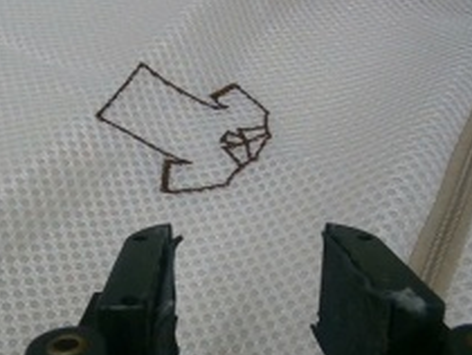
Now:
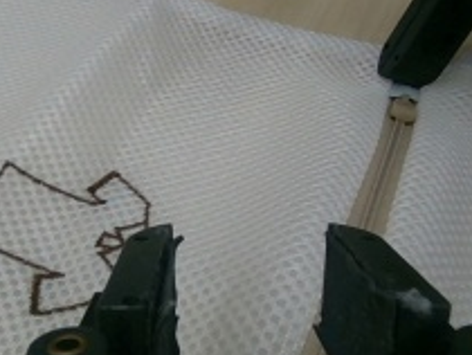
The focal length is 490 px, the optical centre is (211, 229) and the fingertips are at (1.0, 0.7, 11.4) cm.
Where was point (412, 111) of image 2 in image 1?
out of view
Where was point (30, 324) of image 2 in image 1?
[161, 199]
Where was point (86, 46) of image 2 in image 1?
out of view
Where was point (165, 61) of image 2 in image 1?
out of view
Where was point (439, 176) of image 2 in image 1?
out of view
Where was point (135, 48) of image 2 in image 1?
out of view
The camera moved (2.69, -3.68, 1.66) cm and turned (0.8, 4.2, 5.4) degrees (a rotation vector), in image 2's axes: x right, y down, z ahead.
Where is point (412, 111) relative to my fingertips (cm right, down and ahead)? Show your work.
Match in image 1: out of view, so can't triangulate
Estimated depth: about 21.0 cm
Right of the camera = (x - centre x) * depth / focal length = (412 - 211) * 21.0 / 490 = 8.6 cm
Down from the camera = (y - centre y) * depth / focal length = (111 - 229) * 21.0 / 490 = -5.1 cm
From the fingertips = (right, down, depth) - fingertips = (8.6, -5.1, 21.0) - (1.0, 0.7, 11.4) = (7.6, -5.8, 9.6) cm
Between the fingers? no
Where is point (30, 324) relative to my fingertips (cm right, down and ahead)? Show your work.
Match in image 1: (161, 199)
Lens distortion: small
With the camera's turn undone = (161, 199) rotated by (-0.8, -4.2, -5.4) degrees = (122, 212)
Disparity in y = 212 - 324 = -112 px
Pixels from centre = 212 - 229 = -17 px
Depth = (focal length * move down - pixels from centre * move ahead) / disparity = (490 * (-3.68) - (-17) * 1.66) / (-112) = (-1803.2 - (-28.22)) / (-112) = -1774.98 / (-112) = 15.8 cm
Right of the camera = (x - centre x) * depth / focal length = (30 - 211) * 15.8 / 490 = -5.8 cm
Down from the camera = (y - centre y) * depth / focal length = (324 - 229) * 15.8 / 490 = 3.1 cm
From the fingertips = (right, down, depth) - fingertips = (-5.8, 3.1, 15.8) - (1.0, 0.7, 11.4) = (-6.8, 2.4, 4.4) cm
Between the fingers? no
